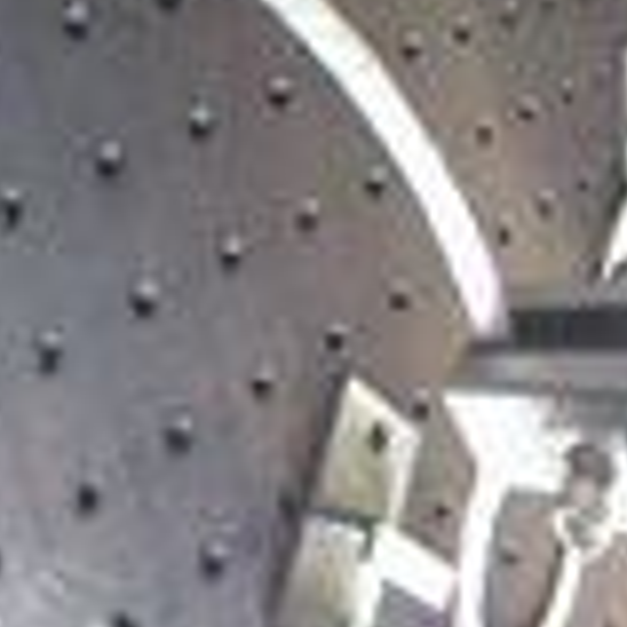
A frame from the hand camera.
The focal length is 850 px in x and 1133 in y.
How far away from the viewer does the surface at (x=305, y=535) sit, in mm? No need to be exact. About 208 mm.
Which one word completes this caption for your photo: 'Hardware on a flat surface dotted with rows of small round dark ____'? Holes
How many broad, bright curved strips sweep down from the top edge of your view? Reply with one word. One
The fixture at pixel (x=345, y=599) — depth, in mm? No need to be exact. The depth is 215 mm.
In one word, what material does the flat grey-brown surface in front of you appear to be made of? Metal
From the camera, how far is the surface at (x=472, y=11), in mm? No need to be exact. Close to 259 mm.
